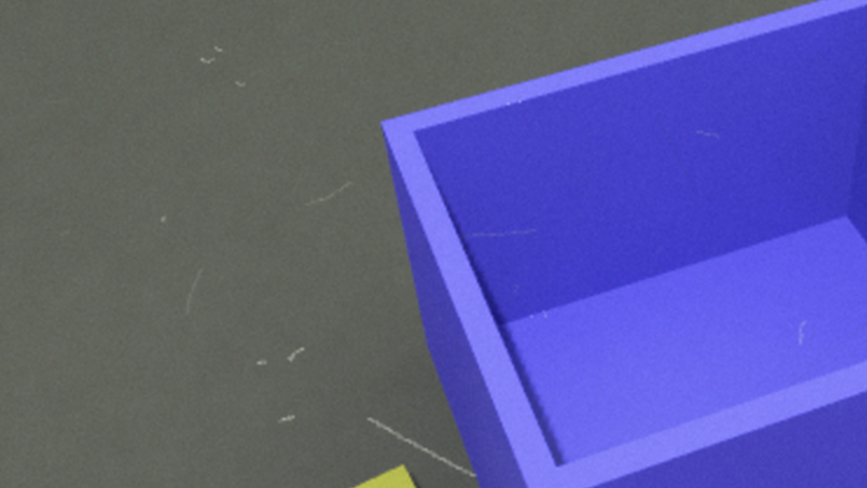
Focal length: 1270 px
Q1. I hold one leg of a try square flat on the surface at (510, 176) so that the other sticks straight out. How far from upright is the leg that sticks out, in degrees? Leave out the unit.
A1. 90

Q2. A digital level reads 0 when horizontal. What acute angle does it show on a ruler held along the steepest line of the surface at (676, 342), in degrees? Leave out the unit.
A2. 0

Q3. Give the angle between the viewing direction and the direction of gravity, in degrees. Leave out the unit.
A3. 44

